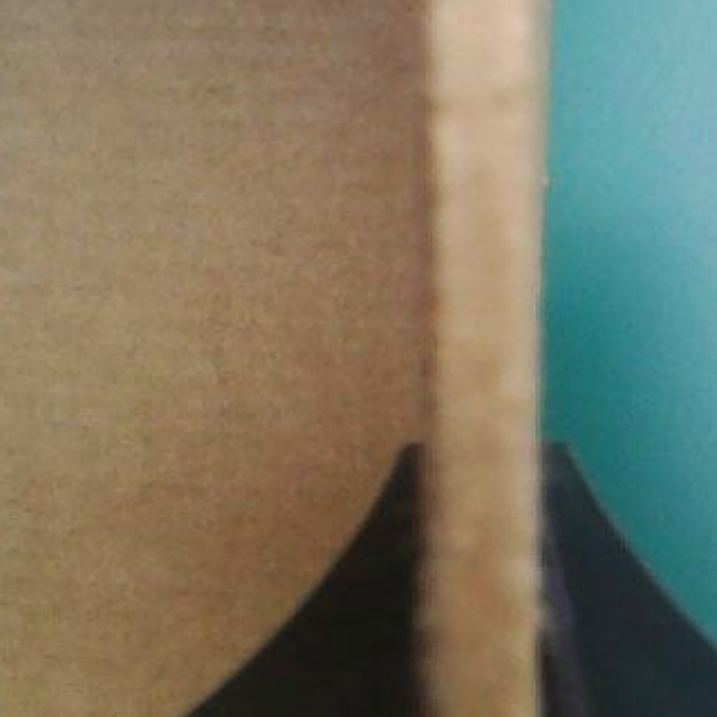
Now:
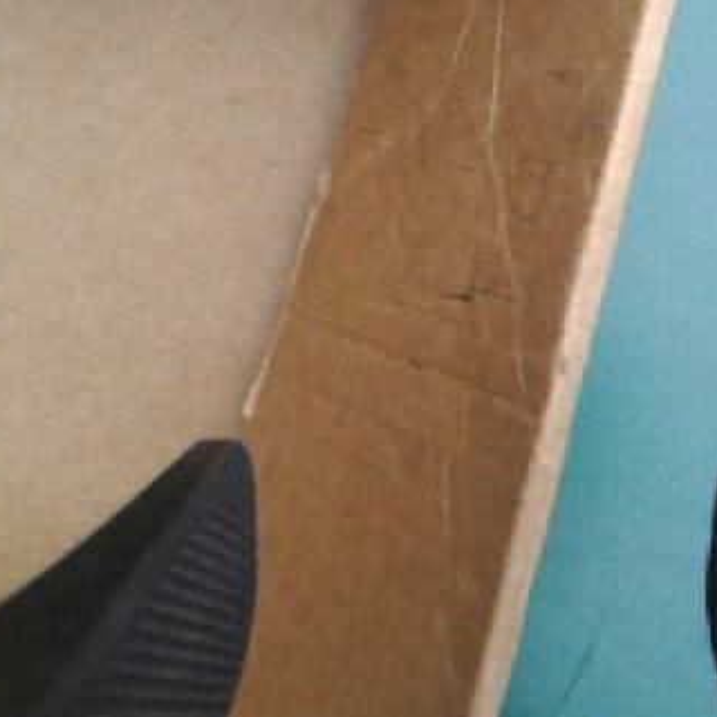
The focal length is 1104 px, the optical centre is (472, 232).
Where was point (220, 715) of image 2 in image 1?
on the gripper
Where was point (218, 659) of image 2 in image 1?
on the gripper
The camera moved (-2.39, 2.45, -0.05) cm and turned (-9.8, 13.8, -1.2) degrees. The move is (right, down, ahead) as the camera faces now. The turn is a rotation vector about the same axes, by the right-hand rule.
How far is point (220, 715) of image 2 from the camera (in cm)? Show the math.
Match in image 1: it moves with the camera, so can't triangulate
Depth by eye ≈ 11.0 cm
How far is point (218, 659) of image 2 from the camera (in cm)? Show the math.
Match in image 1: it moves with the camera, so can't triangulate
Depth by eye ≈ 10.7 cm
